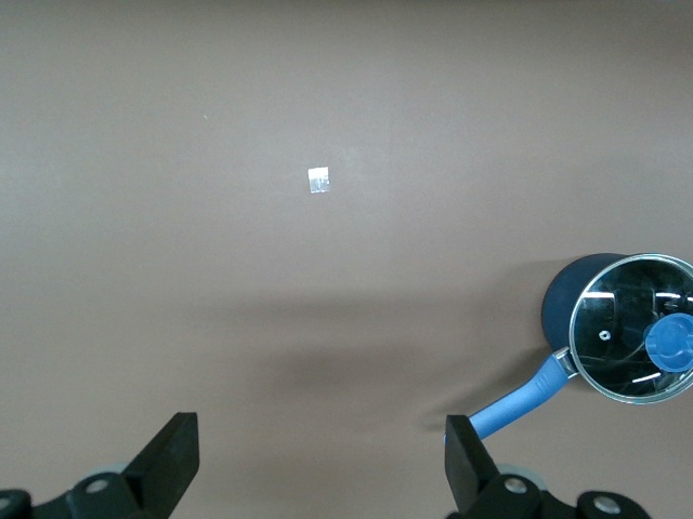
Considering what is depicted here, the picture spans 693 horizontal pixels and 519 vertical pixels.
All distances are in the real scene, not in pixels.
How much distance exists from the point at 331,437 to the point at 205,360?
0.648 feet

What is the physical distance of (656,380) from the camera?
18.73 inches

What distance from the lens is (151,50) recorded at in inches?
20.06

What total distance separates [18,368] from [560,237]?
729 mm

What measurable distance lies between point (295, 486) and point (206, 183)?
421 millimetres

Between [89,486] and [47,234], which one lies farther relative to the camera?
[47,234]

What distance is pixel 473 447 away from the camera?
0.124 metres

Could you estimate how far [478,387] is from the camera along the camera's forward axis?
55.8 centimetres

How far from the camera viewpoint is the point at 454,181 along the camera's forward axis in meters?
0.529

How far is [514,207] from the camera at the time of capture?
53.4 centimetres

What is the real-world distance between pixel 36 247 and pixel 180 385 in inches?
10.07

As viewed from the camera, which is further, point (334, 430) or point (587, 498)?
point (334, 430)

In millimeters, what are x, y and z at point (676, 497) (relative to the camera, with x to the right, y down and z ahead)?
(449, 322, 575)

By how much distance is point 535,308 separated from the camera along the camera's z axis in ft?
1.798

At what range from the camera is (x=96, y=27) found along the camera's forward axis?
506 mm

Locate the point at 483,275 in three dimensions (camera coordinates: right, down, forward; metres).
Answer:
(0.173, 0.014, 0.543)

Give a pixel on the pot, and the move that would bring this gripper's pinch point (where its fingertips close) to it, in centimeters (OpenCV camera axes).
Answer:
(633, 346), offset (33.1, 3.1, 30.5)

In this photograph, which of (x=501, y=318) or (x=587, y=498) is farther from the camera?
(x=501, y=318)
